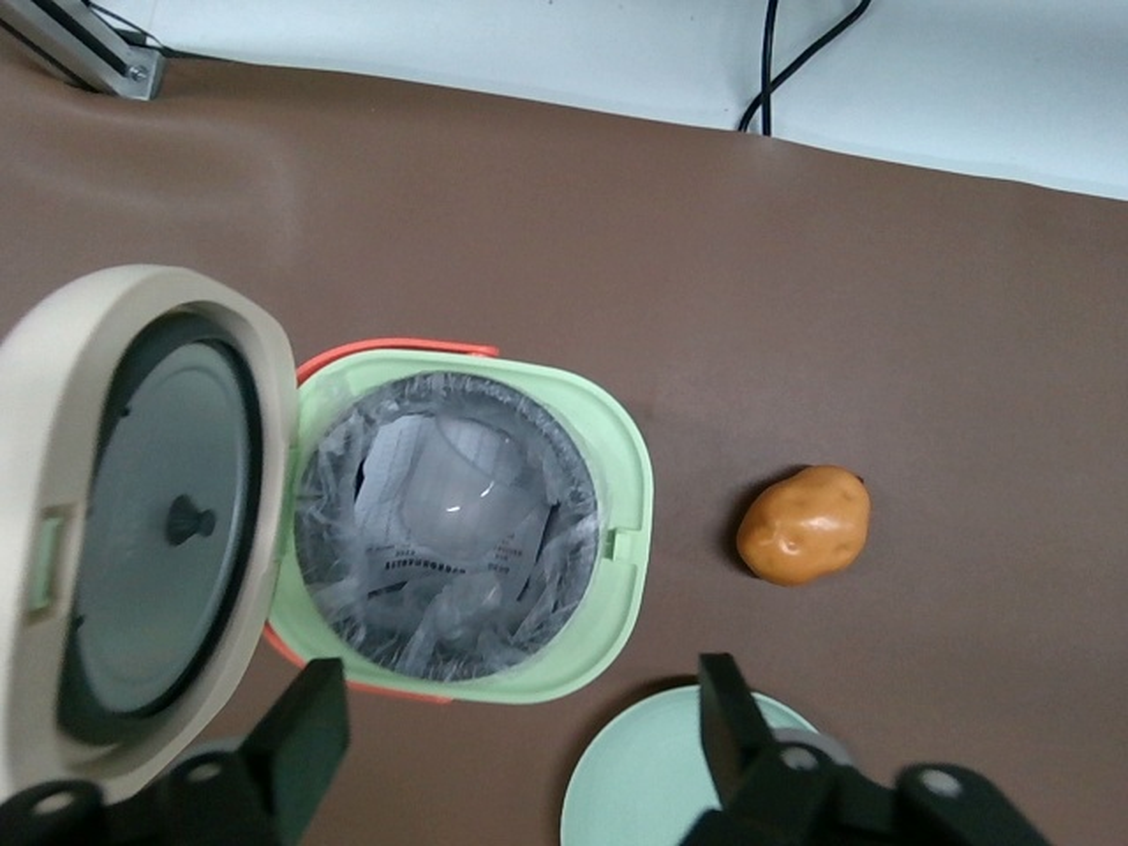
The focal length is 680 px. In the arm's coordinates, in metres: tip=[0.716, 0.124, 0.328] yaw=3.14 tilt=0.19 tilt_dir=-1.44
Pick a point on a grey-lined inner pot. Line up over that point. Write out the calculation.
Grey-lined inner pot: at (443, 520)
Where the gripper would land: (562, 560)
Error right in the image: about -0.054 m
Error up in the image: about 0.019 m
Image right, in the arm's axes = (cos(yaw), sin(yaw)) = (cos(3.14), sin(3.14)) = (-1.000, 0.002)
Image up, in the arm's axes = (-sin(yaw), cos(yaw)) = (-0.002, -1.000)
Move = error right * image right + error up * image up = -0.054 * (-1.000, 0.002) + 0.019 * (-0.002, -1.000) = (0.054, -0.019) m
New position = tip + move = (0.716, 0.124) + (0.054, -0.019) = (0.770, 0.105) m
Distance to move = sqrt(0.054^2 + (-0.019)^2) = 0.057 m
Lined up to begin with (within 0.02 m)? 0.057 >= 0.02, so no
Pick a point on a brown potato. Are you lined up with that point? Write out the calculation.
Brown potato: at (802, 524)
Where the gripper would land: (562, 560)
Error right in the image: about 0.145 m
Error up in the image: about 0.002 m
Image right, in the arm's axes = (cos(yaw), sin(yaw)) = (cos(3.14), sin(3.14)) = (-1.000, 0.002)
Image up, in the arm's axes = (-sin(yaw), cos(yaw)) = (-0.002, -1.000)
Move = error right * image right + error up * image up = 0.145 * (-1.000, 0.002) + 0.002 * (-0.002, -1.000) = (-0.145, -0.002) m
New position = tip + move = (0.716, 0.124) + (-0.145, -0.002) = (0.571, 0.122) m
Distance to move = sqrt((-0.145)^2 + (-0.002)^2) = 0.145 m
Lined up (within 0.02 m)? 0.145 >= 0.02, so no
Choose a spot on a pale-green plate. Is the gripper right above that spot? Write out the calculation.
Pale-green plate: at (663, 785)
Where the gripper would land: (562, 560)
Error right in the image: about 0.057 m
Error up in the image: about -0.179 m
Image right, in the arm's axes = (cos(yaw), sin(yaw)) = (cos(3.14), sin(3.14)) = (-1.000, 0.002)
Image up, in the arm's axes = (-sin(yaw), cos(yaw)) = (-0.002, -1.000)
Move = error right * image right + error up * image up = 0.057 * (-1.000, 0.002) + (-0.179) * (-0.002, -1.000) = (-0.057, 0.179) m
New position = tip + move = (0.716, 0.124) + (-0.057, 0.179) = (0.659, 0.303) m
Distance to move = sqrt((-0.057)^2 + 0.179^2) = 0.188 m
Lined up (within 0.02 m)? 0.188 >= 0.02, so no
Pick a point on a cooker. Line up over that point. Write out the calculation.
Cooker: at (619, 476)
Where the gripper would land: (562, 560)
Error right in the image: about 0.027 m
Error up in the image: about 0.037 m
Image right, in the arm's axes = (cos(yaw), sin(yaw)) = (cos(3.14), sin(3.14)) = (-1.000, 0.002)
Image up, in the arm's axes = (-sin(yaw), cos(yaw)) = (-0.002, -1.000)
Move = error right * image right + error up * image up = 0.027 * (-1.000, 0.002) + 0.037 * (-0.002, -1.000) = (-0.027, -0.037) m
New position = tip + move = (0.716, 0.124) + (-0.027, -0.037) = (0.689, 0.087) m
Distance to move = sqrt((-0.027)^2 + (-0.037)^2) = 0.046 m
Lined up to begin with (within 0.02 m)? 0.046 >= 0.02, so no
